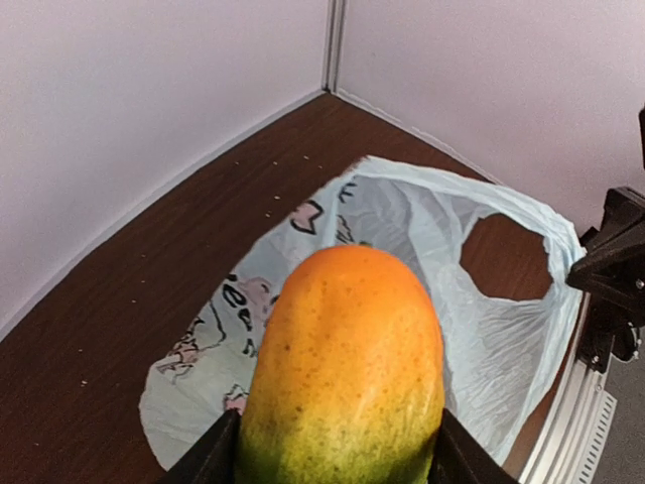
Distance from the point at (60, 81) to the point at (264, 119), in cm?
43.3 cm

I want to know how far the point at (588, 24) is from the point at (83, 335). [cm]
92.2 cm

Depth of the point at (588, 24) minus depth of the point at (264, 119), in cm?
-32.1 cm

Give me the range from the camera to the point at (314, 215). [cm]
18.6 cm

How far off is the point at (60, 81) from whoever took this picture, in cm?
30.3 cm

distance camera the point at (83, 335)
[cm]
39.0 cm

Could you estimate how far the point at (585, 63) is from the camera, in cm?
40.4 cm

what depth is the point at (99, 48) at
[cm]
32.1 cm

